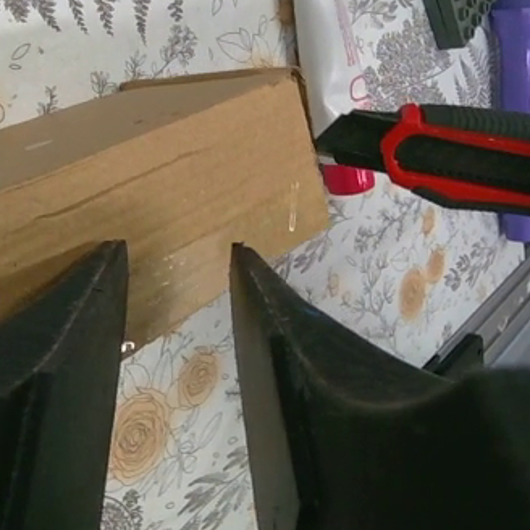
Input: Would it be wrong to say the knife near (x=454, y=152) is in the right half of the picture?
Output: no
Input: If a function returns true when its first argument is farther from the camera, does `check(the knife near (x=454, y=152), the long brown block near (x=2, y=217))` return true?
Output: yes
Input: Counting objects from the left edge of the photo, would the long brown block near (x=2, y=217) be counted before the knife near (x=454, y=152)?
Output: yes
